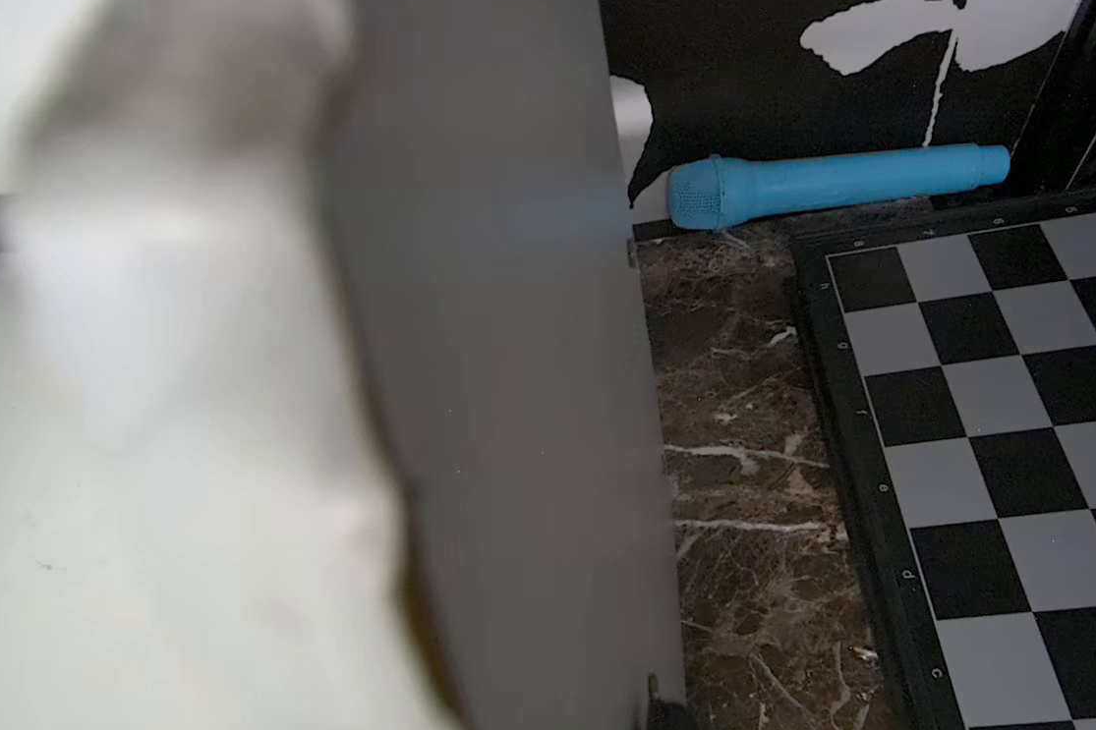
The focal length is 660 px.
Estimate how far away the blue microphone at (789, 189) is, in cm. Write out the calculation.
Physical size ≈ 23.6 cm
Edge pixels: (666, 195), (1004, 179)
Size in the image = √((1004 − 666)² + (195 − 179)²) = 338 px
Depth = focal length × physical size ÷ size in the image = 660 × 23.6 ÷ 338 = 46.1 cm
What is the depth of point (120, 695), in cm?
13.3
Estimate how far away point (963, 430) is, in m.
0.33
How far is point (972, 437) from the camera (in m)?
0.33
